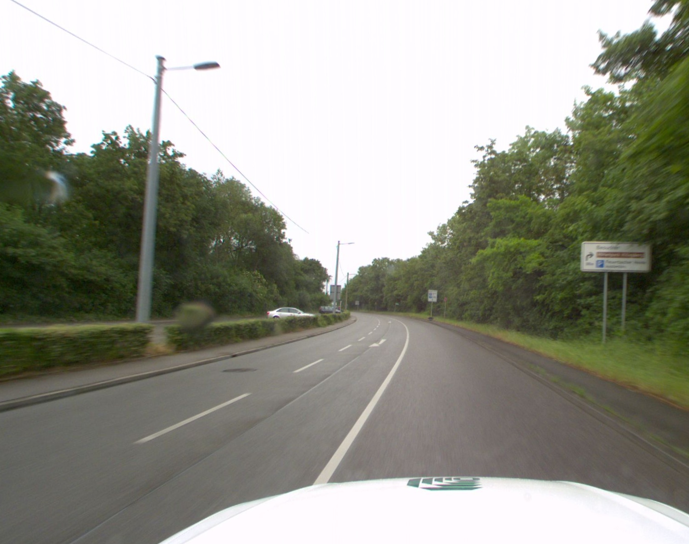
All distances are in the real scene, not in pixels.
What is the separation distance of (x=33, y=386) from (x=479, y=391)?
827cm

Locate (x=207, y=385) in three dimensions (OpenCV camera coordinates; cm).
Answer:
(-271, 236, 987)

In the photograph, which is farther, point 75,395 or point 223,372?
point 223,372

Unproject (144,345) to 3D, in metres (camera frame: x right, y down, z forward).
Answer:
(-5.46, 2.15, 14.07)

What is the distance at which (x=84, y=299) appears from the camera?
38.3 meters

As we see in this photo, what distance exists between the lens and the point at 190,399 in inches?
332

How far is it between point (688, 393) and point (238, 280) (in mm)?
55244

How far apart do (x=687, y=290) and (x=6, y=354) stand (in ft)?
48.0

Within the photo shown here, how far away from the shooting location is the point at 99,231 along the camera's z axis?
148 ft

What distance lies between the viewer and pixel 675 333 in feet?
31.5

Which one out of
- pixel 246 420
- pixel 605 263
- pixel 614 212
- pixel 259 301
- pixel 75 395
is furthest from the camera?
pixel 259 301

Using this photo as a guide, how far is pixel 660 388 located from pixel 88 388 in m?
10.5

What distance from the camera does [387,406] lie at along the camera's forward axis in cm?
695

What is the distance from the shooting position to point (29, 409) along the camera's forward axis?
8132mm

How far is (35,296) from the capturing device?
36.4 metres

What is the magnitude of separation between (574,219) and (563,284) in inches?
147

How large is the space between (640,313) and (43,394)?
52.2ft

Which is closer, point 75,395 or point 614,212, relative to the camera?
point 75,395

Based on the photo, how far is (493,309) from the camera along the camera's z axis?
35.9 metres

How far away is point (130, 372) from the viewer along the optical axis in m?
11.4

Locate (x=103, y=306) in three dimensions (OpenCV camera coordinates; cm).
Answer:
(-1869, 298, 4066)

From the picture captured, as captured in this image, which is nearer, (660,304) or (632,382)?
(632,382)

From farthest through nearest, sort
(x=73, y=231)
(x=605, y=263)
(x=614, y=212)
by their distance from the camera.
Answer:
(x=73, y=231), (x=614, y=212), (x=605, y=263)
